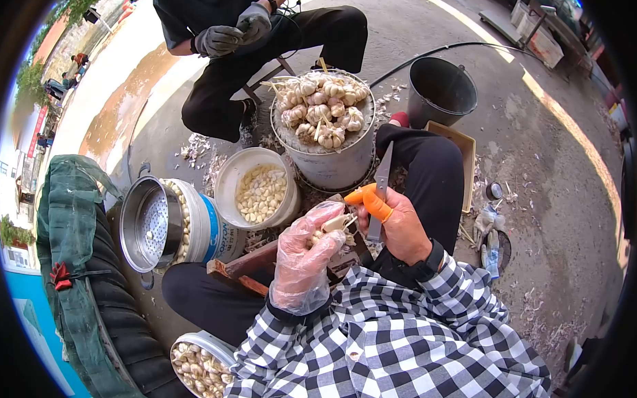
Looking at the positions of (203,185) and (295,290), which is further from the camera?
(203,185)

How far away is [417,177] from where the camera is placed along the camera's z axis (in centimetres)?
40.6

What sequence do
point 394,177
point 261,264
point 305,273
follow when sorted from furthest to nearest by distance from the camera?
point 394,177, point 261,264, point 305,273

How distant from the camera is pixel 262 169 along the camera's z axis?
0.749m

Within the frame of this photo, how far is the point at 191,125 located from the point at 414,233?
659 mm

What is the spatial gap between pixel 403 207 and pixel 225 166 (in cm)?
57.0

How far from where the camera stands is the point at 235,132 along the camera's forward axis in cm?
76.8

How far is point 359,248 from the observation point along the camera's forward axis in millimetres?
411

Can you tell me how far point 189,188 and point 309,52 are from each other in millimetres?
923

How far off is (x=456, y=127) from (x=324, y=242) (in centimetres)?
93.9

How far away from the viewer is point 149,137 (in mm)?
1058

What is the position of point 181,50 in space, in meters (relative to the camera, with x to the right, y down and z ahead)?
(-0.448, -0.478, 0.448)

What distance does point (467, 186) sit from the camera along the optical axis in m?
0.633

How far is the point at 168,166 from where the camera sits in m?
0.972

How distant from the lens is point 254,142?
0.887m

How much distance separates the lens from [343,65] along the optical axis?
0.704m

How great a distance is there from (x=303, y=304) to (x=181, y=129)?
121.4cm

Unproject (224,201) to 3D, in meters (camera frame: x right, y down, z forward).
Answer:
(-0.315, 0.010, 0.661)

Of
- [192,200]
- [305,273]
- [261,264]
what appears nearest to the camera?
[305,273]

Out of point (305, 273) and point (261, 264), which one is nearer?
point (305, 273)

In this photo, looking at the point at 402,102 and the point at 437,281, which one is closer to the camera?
the point at 437,281

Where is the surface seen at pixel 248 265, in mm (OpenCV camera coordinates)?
(-124, 119, 348)

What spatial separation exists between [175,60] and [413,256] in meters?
2.057
